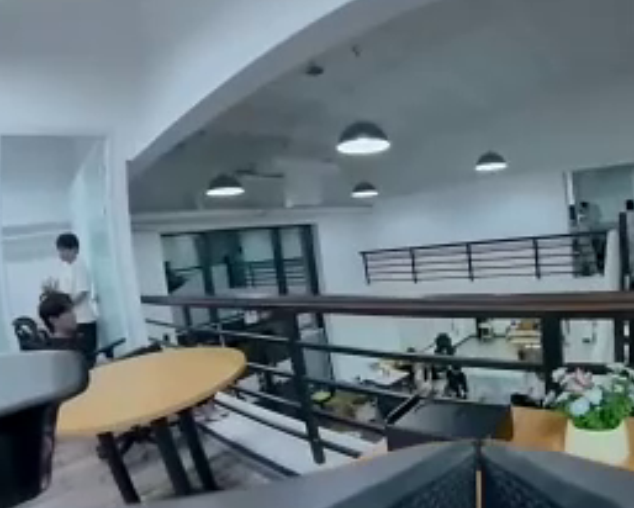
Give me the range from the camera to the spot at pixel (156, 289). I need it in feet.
22.8 feet

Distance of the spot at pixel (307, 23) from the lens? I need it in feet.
5.2 feet

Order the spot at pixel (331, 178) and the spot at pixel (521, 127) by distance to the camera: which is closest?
The spot at pixel (521, 127)

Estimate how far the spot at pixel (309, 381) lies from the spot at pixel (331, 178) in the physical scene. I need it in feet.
18.8 feet

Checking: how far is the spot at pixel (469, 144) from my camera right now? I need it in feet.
21.1 feet

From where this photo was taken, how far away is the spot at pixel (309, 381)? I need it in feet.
6.2 feet

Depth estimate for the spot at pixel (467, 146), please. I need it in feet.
21.3 feet

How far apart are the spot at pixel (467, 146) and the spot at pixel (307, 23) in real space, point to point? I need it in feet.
18.9 feet

